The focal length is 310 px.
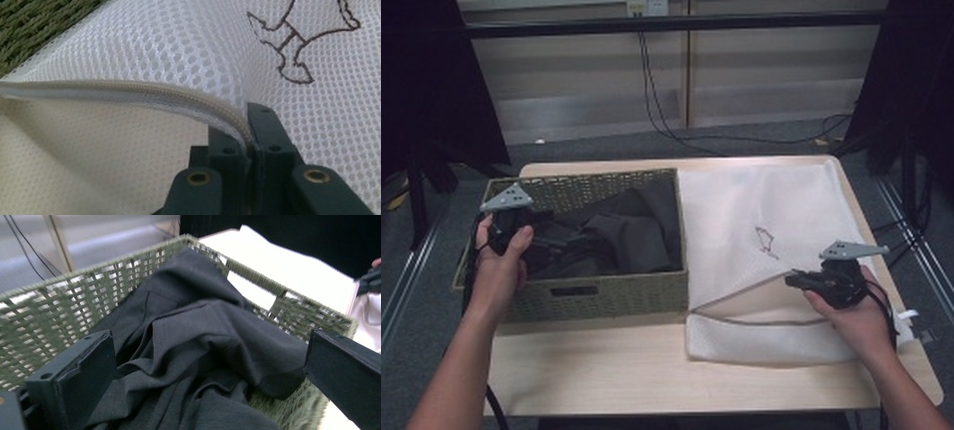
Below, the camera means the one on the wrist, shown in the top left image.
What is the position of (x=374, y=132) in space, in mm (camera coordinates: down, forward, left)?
(14, 156, -99)

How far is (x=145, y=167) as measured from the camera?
153mm

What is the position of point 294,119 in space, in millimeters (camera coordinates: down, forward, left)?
(6, 165, -58)

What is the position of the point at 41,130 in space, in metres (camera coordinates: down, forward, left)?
(0.013, 0.181, 0.085)

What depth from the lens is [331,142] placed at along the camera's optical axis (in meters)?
0.15

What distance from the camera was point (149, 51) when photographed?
125 mm

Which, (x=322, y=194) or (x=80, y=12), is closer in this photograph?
(x=322, y=194)

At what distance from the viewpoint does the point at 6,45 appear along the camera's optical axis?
0.708 ft

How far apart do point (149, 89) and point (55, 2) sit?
6.07 inches

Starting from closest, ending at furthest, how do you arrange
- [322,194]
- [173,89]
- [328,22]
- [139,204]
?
1. [322,194]
2. [173,89]
3. [139,204]
4. [328,22]

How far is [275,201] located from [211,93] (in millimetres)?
42

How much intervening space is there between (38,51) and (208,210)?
210 millimetres

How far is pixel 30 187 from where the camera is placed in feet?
0.56

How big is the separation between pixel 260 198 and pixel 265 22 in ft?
0.46

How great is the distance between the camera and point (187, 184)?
7.1 cm

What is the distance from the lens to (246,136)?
3.65 inches

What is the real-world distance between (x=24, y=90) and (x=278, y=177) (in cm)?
14.1

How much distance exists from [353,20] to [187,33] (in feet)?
0.42

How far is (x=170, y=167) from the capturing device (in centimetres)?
14.6

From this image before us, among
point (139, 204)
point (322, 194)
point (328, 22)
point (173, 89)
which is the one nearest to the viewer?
point (322, 194)

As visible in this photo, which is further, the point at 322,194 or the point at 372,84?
the point at 372,84

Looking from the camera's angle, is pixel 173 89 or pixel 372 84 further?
pixel 372 84

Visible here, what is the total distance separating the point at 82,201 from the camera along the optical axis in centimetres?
15.7
